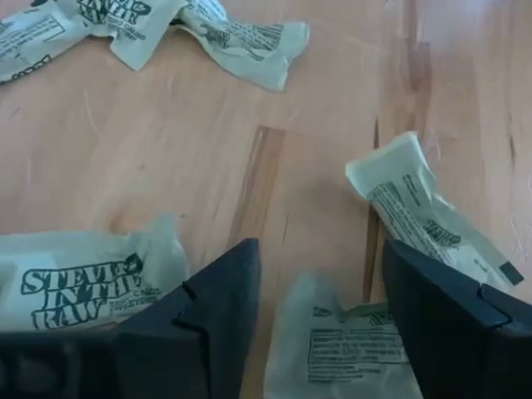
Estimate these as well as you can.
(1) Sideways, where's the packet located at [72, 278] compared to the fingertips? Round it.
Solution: Left by 7 cm
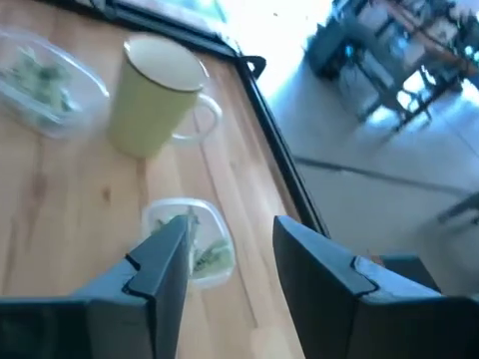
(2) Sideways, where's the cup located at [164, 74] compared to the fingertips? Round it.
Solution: Left by 6 cm
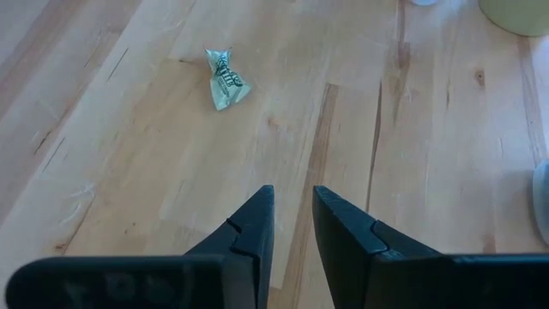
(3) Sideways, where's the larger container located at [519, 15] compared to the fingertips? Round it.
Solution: Right by 21 cm
